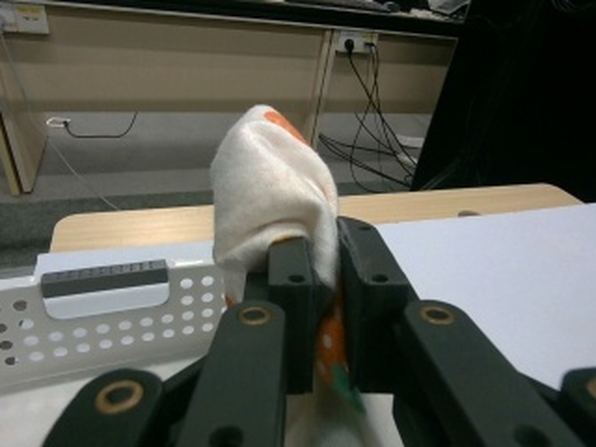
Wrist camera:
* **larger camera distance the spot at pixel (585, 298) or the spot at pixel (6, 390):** the spot at pixel (585, 298)
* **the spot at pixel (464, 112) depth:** 58.0 in
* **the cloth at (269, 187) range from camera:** 3.8 in
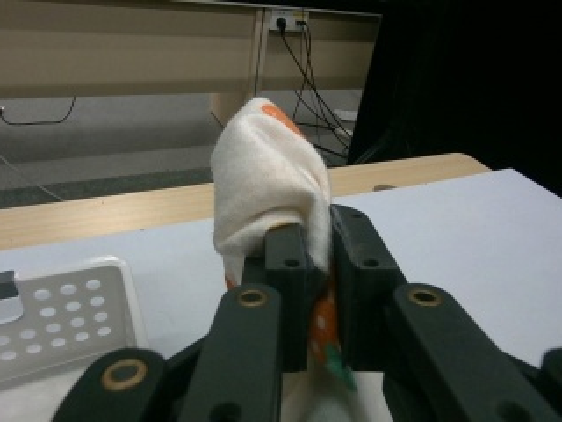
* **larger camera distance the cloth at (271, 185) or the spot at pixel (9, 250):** the spot at pixel (9, 250)
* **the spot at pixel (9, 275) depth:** 9.1 in
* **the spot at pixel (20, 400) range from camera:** 10.0 in
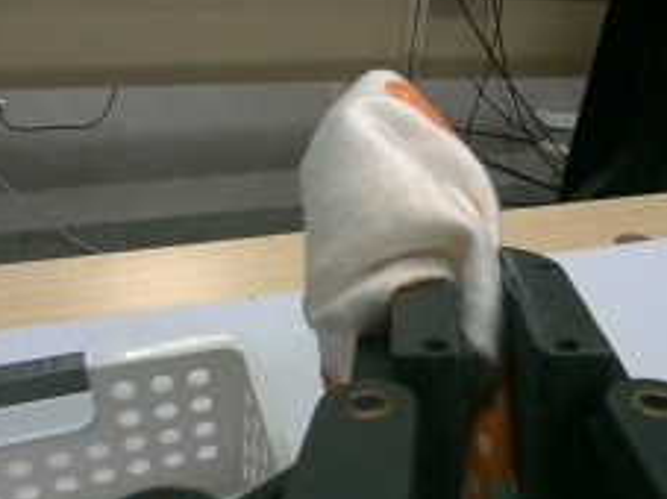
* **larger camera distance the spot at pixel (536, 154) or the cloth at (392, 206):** the spot at pixel (536, 154)
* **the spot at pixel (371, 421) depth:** 2.7 in
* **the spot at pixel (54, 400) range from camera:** 11.5 in
